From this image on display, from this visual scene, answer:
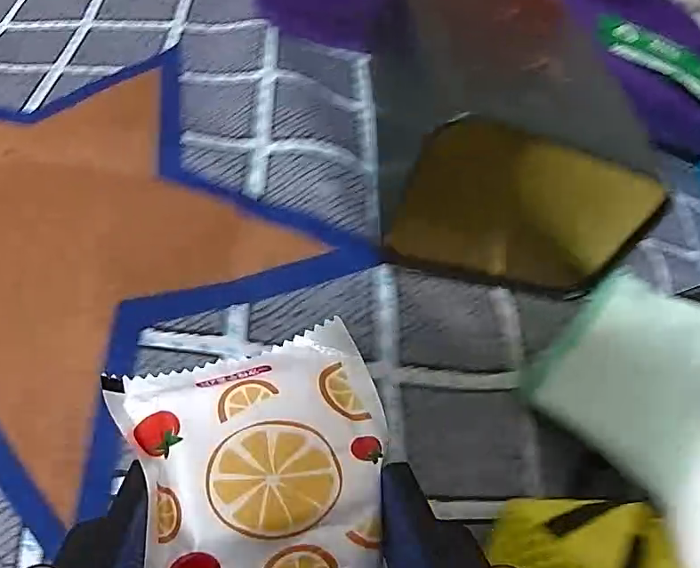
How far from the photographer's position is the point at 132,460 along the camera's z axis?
0.380 feet

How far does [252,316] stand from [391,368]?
41 millimetres

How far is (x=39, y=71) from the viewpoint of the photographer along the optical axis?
182 millimetres

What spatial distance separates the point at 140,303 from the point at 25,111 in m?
0.10

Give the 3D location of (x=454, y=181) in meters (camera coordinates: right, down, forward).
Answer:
(0.028, -0.027, 0.143)

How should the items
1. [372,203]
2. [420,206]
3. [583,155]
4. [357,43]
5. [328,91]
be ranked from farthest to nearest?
[357,43]
[328,91]
[372,203]
[420,206]
[583,155]

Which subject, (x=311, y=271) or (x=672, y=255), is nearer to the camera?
(x=311, y=271)

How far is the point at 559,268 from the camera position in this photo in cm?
17.2

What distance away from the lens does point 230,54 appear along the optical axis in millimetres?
209

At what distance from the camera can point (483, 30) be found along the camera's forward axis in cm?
15.2

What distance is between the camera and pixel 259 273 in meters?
0.15

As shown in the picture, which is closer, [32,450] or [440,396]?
[32,450]

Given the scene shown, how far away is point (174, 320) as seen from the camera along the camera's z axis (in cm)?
13.9

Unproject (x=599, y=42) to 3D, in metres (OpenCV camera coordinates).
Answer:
(0.181, -0.172, 0.332)

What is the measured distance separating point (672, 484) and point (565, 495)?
0.113ft

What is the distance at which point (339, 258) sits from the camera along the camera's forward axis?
16.6cm

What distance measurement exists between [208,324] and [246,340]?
11 mm
